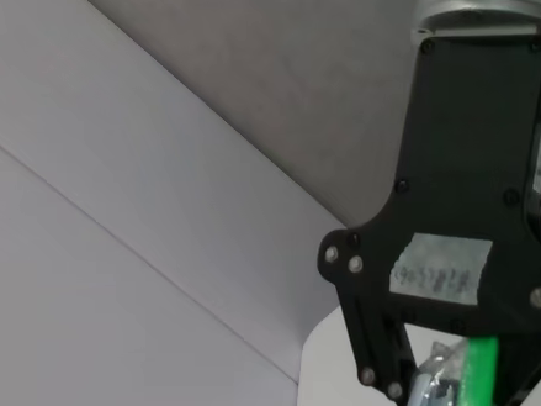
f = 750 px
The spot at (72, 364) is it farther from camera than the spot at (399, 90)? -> No
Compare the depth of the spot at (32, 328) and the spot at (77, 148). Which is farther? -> Of the spot at (32, 328) and the spot at (77, 148), the one farther from the camera is the spot at (77, 148).
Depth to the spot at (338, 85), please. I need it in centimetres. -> The depth of the spot at (338, 85) is 95.4 centimetres.
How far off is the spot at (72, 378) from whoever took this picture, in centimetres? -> The scene depth at the spot at (72, 378) is 54.2 centimetres.
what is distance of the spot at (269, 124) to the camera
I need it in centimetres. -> The camera sees the spot at (269, 124) at a depth of 99.2 centimetres.
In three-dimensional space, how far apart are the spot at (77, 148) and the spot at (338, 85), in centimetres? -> Measured in 3D, the distance from the spot at (77, 148) to the spot at (338, 85) is 38.0 centimetres.
